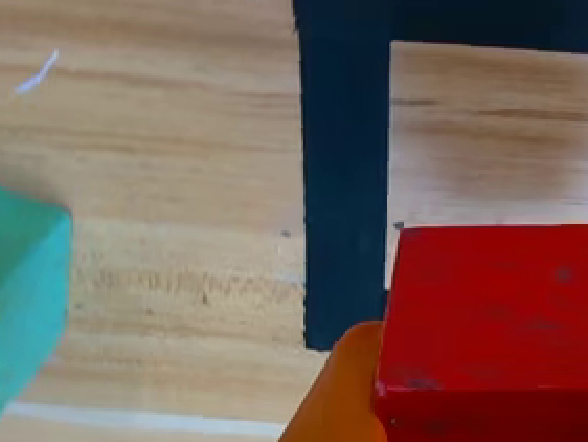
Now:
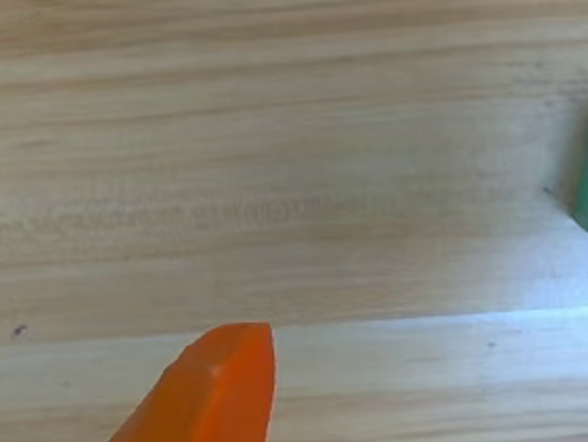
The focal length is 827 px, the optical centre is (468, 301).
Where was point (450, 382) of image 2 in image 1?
out of view
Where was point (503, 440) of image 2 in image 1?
out of view
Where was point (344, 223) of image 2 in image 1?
out of view
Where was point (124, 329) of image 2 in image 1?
out of view
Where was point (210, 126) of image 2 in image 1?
out of view
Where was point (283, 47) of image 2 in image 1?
out of view
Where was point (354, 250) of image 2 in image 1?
out of view
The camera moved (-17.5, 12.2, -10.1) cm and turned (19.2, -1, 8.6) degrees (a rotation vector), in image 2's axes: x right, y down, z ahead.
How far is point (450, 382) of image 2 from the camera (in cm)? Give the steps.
Same point in image 1: out of view, so can't triangulate
Depth by eye ≈ 31.5 cm
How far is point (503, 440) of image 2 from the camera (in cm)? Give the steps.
Same point in image 1: out of view, so can't triangulate
Depth by eye ≈ 32.1 cm
